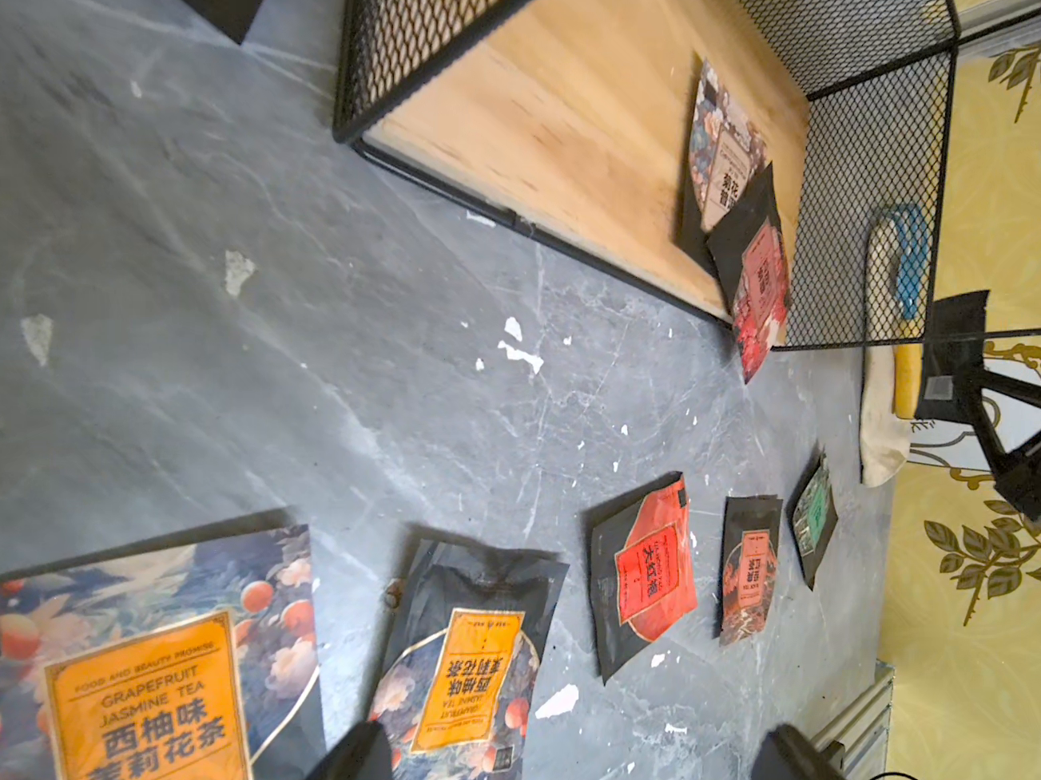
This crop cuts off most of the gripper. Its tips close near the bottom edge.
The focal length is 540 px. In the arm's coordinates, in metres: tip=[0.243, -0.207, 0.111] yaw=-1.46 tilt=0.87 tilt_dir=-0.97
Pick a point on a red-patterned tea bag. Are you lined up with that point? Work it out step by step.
Red-patterned tea bag: pixel (761, 284)
Where the gripper would land if lowered vertically: (325, 601)
Gap right in the image ≈ 0.241 m
Gap up in the image ≈ 0.118 m
Image right, in the arm's axes = (cos(yaw), sin(yaw)) = (cos(-1.46), sin(-1.46)) = (0.111, -0.994)
Image up, in the arm's axes = (-sin(yaw), cos(yaw)) = (0.994, 0.111)
Move = gap right * image right + gap up * image up = 0.241 * (0.111, -0.994) + 0.118 * (0.994, 0.111) = (0.144, -0.226) m
New position = tip + move = (0.243, -0.207) + (0.144, -0.226) = (0.387, -0.433) m
Length of the move = sqrt(0.144^2 + (-0.226)^2) = 0.268 m
Lined up (within 0.02 m)? 0.268 >= 0.02, so no
